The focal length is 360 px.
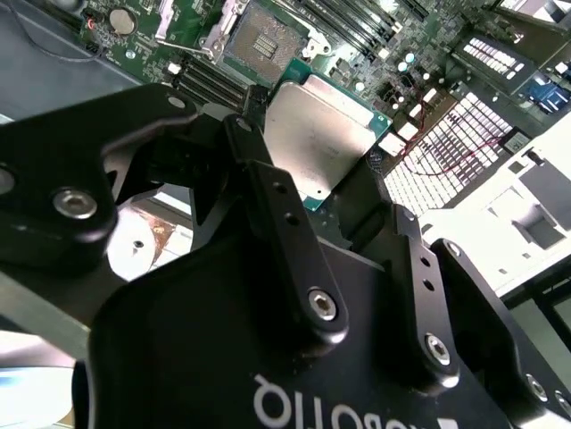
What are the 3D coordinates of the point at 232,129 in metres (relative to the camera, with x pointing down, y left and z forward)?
(-0.025, 0.015, 0.107)

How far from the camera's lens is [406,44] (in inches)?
12.41

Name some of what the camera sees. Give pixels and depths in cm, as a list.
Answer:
- cpu [313, 132]: 14.3 cm

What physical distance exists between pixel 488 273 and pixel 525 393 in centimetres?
51.4

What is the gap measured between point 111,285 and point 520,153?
238 mm

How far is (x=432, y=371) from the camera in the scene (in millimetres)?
71

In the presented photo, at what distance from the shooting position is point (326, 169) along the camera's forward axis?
0.153 metres

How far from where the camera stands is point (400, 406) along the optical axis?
6.9 centimetres

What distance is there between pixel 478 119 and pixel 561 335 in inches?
57.73

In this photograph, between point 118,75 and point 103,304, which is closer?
point 103,304

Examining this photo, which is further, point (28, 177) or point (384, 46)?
point (384, 46)

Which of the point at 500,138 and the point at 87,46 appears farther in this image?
the point at 87,46

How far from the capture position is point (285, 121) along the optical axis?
140 millimetres

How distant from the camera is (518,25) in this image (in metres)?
0.253

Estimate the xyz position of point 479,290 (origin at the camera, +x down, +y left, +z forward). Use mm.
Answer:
(24, -60, 108)

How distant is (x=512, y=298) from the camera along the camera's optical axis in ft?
5.769

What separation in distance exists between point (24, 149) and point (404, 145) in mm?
329

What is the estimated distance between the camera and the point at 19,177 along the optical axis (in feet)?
0.200
